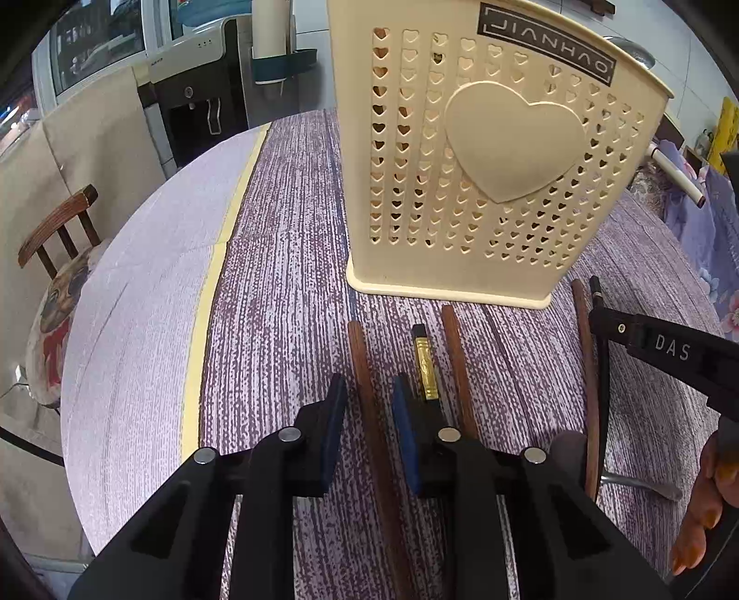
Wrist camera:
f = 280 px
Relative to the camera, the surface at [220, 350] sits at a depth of 13.7cm.
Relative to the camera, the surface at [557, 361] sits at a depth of 13.6cm.
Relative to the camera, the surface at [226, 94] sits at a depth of 43.5cm.
